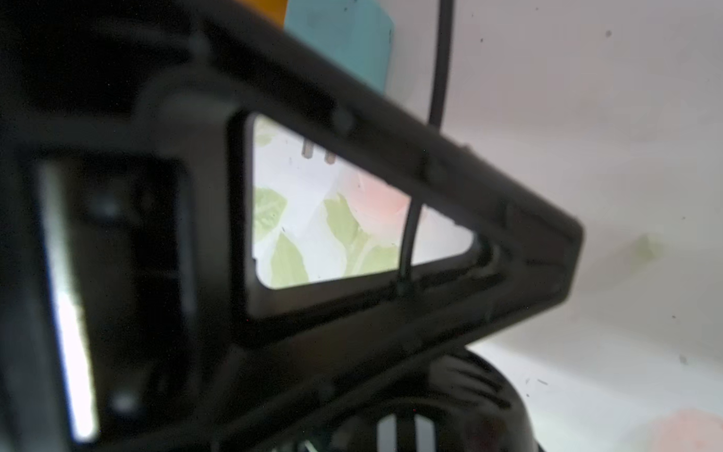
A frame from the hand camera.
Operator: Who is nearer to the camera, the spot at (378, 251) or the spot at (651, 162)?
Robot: Of the two, the spot at (378, 251) and the spot at (651, 162), the one nearest the camera is the spot at (651, 162).
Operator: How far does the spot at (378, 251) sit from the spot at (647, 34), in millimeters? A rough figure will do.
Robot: As the crow flies, the spot at (647, 34) to the spot at (378, 251) is 130 millimetres.
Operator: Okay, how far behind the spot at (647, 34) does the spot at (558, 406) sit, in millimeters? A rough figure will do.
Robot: The additional distance from the camera to the spot at (558, 406), beyond the spot at (647, 34), is 21 millimetres.
